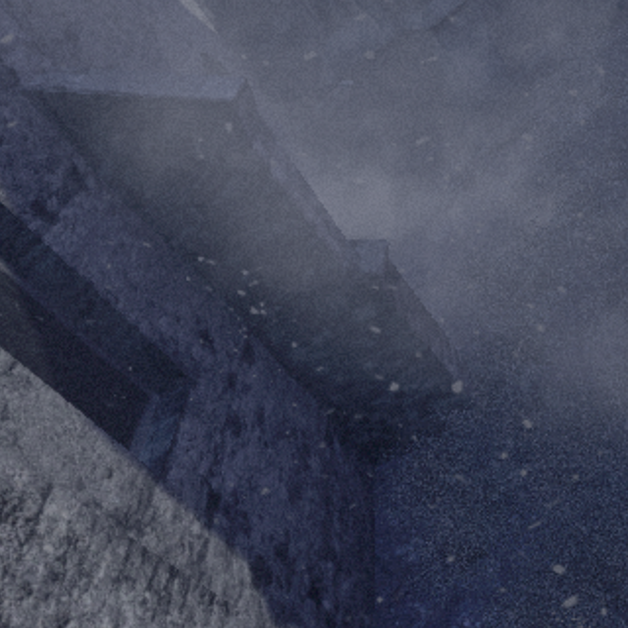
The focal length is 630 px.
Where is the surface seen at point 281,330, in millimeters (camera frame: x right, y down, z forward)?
(-330, 221, 6225)

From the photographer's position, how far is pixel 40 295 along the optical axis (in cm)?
466

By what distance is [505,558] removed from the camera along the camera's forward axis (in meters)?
4.89

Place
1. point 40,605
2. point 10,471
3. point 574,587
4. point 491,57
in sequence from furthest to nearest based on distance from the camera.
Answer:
point 491,57 → point 574,587 → point 10,471 → point 40,605

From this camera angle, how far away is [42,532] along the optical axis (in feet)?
6.65

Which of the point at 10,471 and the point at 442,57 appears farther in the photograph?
the point at 442,57

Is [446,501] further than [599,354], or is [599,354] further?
[599,354]

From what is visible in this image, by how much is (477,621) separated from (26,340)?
413 centimetres

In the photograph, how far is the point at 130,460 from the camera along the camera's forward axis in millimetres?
4030

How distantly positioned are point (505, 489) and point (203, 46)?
795 cm

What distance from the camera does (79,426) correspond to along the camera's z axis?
383 cm

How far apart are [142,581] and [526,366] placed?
531 centimetres

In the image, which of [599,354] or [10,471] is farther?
[599,354]

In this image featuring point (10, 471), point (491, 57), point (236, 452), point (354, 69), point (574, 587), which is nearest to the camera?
point (10, 471)

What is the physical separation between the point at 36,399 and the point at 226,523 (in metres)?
1.68

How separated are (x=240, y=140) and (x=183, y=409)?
2.15 m

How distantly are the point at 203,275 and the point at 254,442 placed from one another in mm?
1649

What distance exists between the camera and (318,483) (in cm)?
589

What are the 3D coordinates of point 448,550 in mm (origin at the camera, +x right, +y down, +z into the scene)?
(1160, 2068, 5191)

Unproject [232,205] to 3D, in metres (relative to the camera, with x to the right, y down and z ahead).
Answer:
(-0.70, -0.85, 5.55)

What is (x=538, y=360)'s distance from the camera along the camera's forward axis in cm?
682

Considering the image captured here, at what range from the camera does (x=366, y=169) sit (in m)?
12.3

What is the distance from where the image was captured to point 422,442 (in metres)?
6.43
